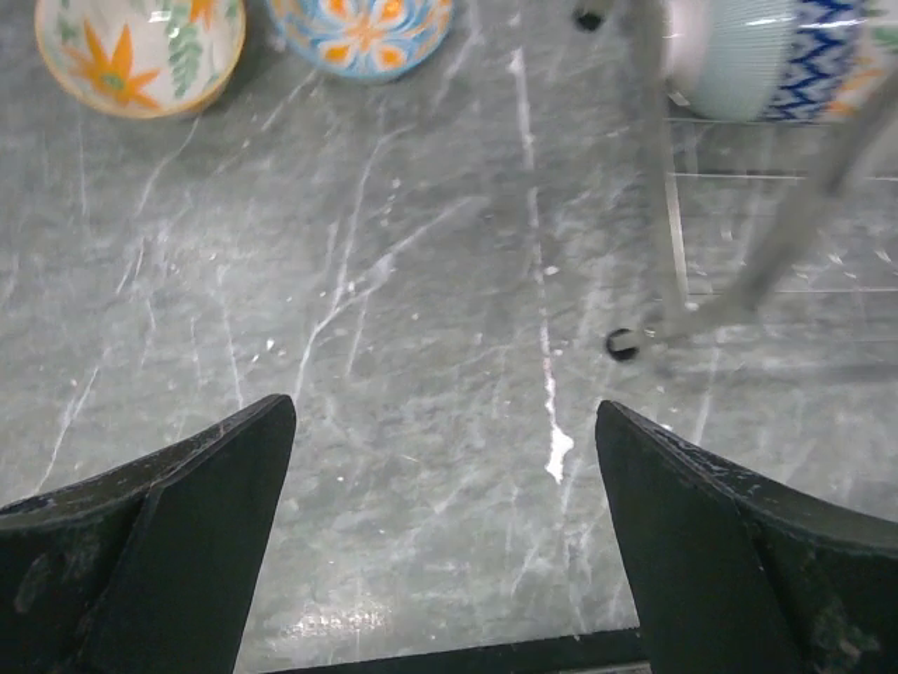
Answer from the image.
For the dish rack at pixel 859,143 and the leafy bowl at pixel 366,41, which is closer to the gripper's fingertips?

The dish rack.

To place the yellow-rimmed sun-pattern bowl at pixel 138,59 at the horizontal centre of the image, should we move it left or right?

Right.

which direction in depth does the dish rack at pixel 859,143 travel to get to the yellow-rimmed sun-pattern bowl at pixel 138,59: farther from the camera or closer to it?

Farther.

